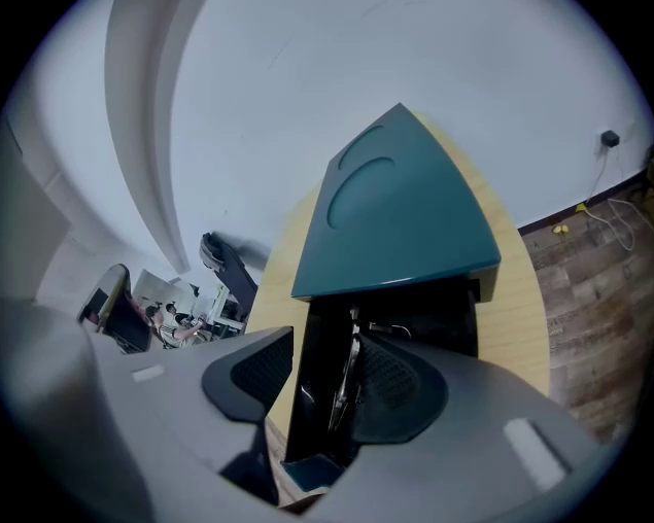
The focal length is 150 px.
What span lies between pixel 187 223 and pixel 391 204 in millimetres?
1321

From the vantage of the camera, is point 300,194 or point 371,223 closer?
point 371,223

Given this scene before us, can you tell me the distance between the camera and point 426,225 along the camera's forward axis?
0.234 ft

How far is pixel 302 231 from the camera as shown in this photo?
428mm

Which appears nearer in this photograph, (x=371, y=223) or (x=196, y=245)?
(x=371, y=223)

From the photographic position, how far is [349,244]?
0.374 feet

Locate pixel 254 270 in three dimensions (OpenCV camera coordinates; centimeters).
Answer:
(-67.8, 8.4, 138.8)

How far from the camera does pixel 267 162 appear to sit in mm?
450

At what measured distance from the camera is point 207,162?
1.492 ft

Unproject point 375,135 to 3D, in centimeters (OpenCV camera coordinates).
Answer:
(6.1, -15.9, 15.9)

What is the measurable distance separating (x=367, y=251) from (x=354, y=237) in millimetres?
20

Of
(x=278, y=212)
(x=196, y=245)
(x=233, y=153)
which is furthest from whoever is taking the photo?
(x=196, y=245)

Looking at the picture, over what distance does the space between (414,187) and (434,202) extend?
2.1 cm

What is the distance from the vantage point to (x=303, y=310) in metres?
0.270

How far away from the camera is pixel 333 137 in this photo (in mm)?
359

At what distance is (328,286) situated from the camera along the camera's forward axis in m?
0.125

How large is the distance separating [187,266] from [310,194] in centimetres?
253.6

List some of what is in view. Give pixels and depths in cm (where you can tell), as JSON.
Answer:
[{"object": "container", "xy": [309, 475]}, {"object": "teal lid", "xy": [405, 209], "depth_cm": 8.6}]
